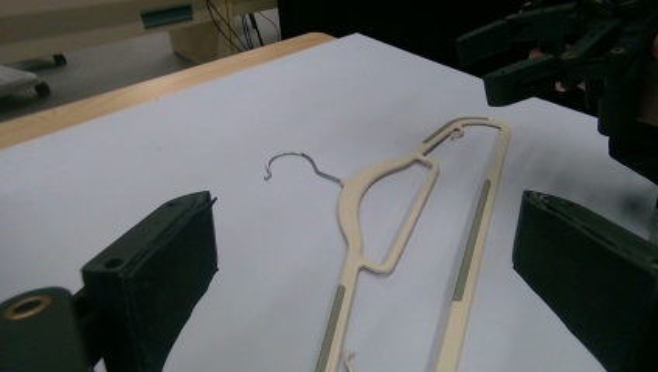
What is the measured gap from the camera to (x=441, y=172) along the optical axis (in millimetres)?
344

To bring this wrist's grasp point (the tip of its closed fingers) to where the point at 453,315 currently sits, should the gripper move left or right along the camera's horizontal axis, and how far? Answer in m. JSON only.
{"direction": "right", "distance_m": 0.073}

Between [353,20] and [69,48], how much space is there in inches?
40.27

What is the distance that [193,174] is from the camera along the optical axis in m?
0.316

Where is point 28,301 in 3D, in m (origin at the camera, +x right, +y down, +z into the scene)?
(-0.054, 0.021, 0.060)

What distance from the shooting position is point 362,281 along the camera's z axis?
244mm

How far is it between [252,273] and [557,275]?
0.201 metres

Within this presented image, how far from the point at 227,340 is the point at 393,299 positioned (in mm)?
112

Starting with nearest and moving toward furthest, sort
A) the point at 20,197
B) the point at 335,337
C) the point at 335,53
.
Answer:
the point at 335,337 → the point at 20,197 → the point at 335,53

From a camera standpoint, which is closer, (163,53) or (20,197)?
(20,197)

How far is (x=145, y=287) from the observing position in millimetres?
62

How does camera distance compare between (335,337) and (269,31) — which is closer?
(335,337)

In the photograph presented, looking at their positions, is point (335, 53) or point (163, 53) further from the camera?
point (163, 53)

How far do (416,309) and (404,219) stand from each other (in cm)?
8.3

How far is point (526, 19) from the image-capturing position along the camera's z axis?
26.2 cm

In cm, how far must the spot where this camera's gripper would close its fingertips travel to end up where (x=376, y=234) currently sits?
16.9

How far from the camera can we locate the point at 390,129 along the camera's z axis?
0.397m

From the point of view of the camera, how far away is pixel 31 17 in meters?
1.055

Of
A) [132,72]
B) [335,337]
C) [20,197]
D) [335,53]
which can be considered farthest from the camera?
[132,72]

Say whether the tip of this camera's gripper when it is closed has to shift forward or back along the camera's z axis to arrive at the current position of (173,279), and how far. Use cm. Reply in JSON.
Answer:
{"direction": "back", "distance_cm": 4.2}

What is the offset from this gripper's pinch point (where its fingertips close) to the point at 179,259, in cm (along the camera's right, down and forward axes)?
(-4.3, 0.9, -3.9)

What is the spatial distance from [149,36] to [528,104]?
2.300m

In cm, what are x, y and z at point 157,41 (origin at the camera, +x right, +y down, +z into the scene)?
(-105.5, -89.0, 205.1)

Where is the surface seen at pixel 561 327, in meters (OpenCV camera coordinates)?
(0.156, 0.096, 0.225)

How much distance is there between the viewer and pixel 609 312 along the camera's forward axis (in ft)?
0.221

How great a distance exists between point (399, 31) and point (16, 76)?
1.589m

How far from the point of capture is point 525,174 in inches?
13.73
